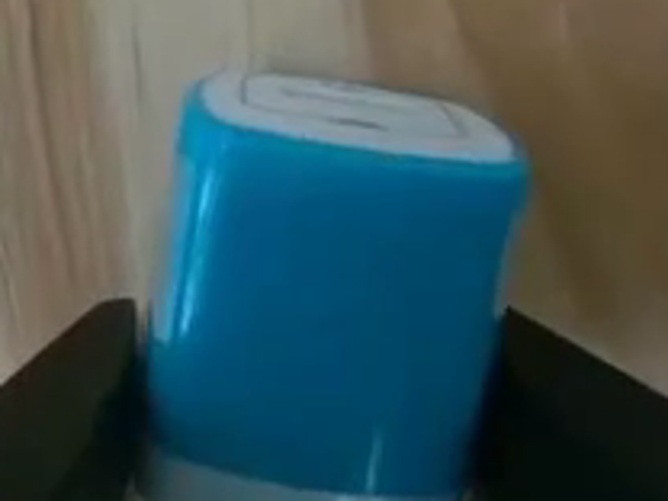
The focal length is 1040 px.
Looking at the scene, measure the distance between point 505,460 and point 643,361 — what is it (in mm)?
29

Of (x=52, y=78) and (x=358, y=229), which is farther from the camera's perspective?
(x=52, y=78)

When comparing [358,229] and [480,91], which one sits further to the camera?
[480,91]

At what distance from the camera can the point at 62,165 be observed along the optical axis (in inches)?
4.08

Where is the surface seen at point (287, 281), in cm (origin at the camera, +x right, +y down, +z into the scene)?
(-0.4, 0.2, 7.8)

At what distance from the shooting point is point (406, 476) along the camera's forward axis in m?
0.083

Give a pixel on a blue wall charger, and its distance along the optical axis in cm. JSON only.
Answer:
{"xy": [332, 322], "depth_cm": 7.9}

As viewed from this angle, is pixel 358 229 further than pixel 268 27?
No

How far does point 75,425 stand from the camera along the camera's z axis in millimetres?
75

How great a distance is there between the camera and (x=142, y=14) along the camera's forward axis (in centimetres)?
9.9

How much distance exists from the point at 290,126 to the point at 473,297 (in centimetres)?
1.9

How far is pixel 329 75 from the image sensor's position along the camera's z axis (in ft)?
0.332

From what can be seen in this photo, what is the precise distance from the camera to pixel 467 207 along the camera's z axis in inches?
3.09

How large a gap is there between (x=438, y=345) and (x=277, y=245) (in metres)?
0.015

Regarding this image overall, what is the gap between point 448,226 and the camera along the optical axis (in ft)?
0.258

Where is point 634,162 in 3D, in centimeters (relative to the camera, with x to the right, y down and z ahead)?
(2.9, -0.9, 10.5)

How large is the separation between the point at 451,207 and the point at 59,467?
3.3 centimetres

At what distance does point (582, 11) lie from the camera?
0.328 ft
